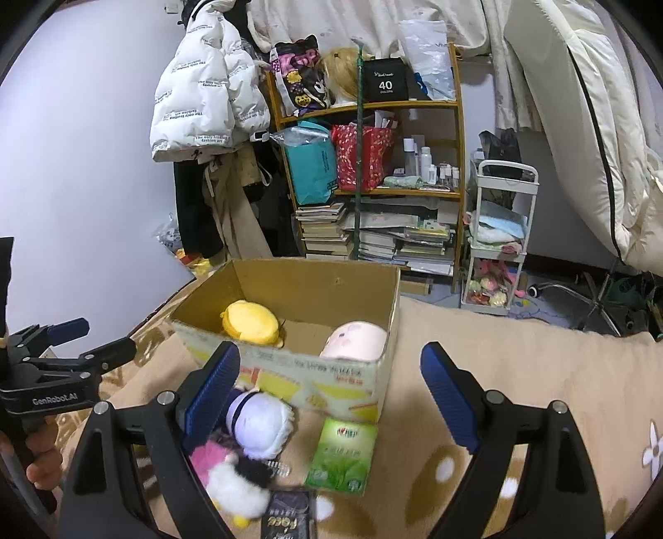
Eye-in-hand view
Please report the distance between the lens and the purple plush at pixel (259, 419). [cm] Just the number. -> 21.3
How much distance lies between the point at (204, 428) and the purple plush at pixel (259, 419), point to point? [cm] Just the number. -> 17.1
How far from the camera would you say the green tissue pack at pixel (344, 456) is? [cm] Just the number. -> 19.0
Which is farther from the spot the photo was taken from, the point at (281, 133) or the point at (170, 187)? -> point at (170, 187)
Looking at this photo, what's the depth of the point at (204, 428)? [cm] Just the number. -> 6.8
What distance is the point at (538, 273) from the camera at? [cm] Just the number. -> 96.6
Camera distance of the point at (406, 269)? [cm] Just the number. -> 102.1
